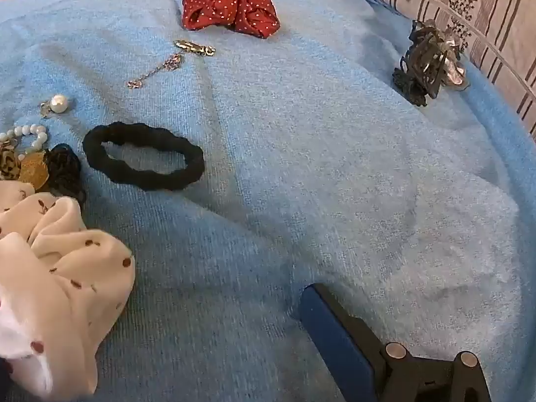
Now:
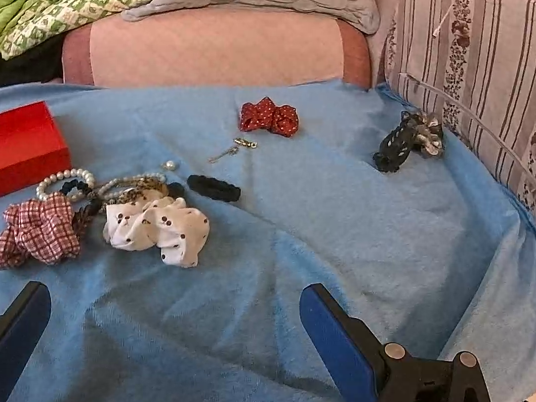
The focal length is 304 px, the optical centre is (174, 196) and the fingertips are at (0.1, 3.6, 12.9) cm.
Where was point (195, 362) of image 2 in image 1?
out of view
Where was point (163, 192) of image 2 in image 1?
[32, 180]
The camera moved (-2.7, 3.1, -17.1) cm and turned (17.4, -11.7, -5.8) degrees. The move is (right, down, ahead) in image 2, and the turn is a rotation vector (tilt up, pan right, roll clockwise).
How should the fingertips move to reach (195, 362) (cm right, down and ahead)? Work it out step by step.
Same point in image 1: out of view, so can't triangulate
Depth by eye ≈ 16.5 cm
Right of the camera ≈ 1.3 cm
Down from the camera ≈ 10.1 cm
From the fingertips = (right, down, depth) - fingertips = (1.3, 10.1, 16.5) - (0.1, 3.6, 12.9) = (1.2, 6.5, 3.6) cm
Between the fingers? no
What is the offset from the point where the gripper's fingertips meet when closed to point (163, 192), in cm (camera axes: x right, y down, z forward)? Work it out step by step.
Same point in image 1: (32, 180)
Lens distortion: significant, but it mostly cancels in the depth
With the camera's turn undone = (32, 180) rotated by (-17.4, 11.7, 5.8) degrees = (97, 261)
Parallax in y = 261 - 192 = 69 px
Pixels from centre = 261 - 196 = 65 px
Depth = (focal length × move down - pixels from centre × move ahead) / parallax = (304 × 3.1 - 65 × (-17.1)) / 69 = (942.4 - (-1111.5)) / 69 = 2053.9 / 69 = 29.8 cm
Right of the camera = (x - centre x) × depth / focal length = (163 - 174) × 29.8 / 304 = -1.1 cm
Down from the camera = (y - centre y) × depth / focal length = (192 - 196) × 29.8 / 304 = -0.4 cm
From the fingertips = (right, down, depth) - fingertips = (-1.1, -0.4, 29.8) - (0.1, 3.6, 12.9) = (-1.2, -4.0, 16.9) cm
Between the fingers? no
